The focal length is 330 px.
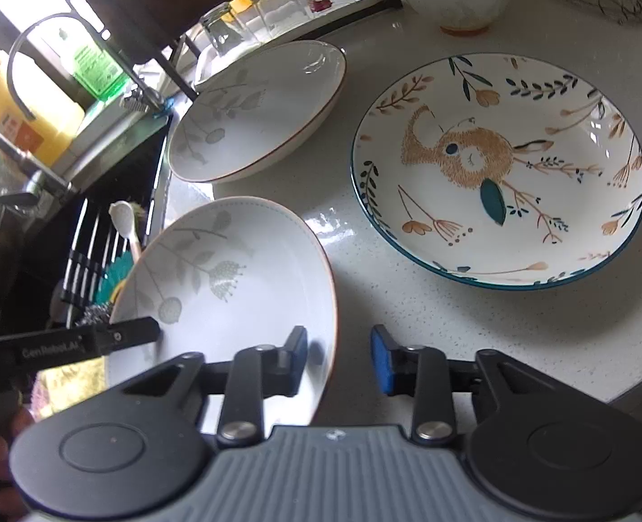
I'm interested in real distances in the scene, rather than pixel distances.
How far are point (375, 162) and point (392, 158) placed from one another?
16 millimetres

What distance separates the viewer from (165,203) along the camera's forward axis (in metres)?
0.326

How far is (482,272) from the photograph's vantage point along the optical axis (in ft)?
0.494

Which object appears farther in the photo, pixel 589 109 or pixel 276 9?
pixel 276 9

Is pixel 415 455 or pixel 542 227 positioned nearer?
pixel 415 455

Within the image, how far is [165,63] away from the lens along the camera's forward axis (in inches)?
12.68

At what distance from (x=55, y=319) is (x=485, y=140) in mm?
941

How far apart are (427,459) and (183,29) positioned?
50.9 centimetres

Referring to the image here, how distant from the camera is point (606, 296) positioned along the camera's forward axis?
0.417ft

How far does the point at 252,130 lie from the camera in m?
0.307

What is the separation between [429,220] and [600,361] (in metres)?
0.126

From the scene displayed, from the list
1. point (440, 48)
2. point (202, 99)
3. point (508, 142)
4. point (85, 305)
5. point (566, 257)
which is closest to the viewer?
point (566, 257)

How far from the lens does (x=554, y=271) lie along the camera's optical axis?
0.416 ft

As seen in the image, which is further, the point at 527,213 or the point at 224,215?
the point at 224,215

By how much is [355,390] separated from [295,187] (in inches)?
6.13

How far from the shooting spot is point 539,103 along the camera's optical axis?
0.175 meters

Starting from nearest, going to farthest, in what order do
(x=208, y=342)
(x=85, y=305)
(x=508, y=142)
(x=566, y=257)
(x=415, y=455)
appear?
1. (x=415, y=455)
2. (x=566, y=257)
3. (x=508, y=142)
4. (x=208, y=342)
5. (x=85, y=305)

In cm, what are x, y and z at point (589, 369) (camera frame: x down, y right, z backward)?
(5.6, 13.2, -11.8)

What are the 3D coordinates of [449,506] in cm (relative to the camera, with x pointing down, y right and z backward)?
(3.7, 1.8, -3.6)

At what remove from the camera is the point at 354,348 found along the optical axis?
0.178 metres

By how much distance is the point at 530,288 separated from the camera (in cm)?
12.0

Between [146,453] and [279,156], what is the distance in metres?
0.229

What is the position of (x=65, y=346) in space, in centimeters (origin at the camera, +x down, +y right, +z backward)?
(5.1, -14.9, -14.7)
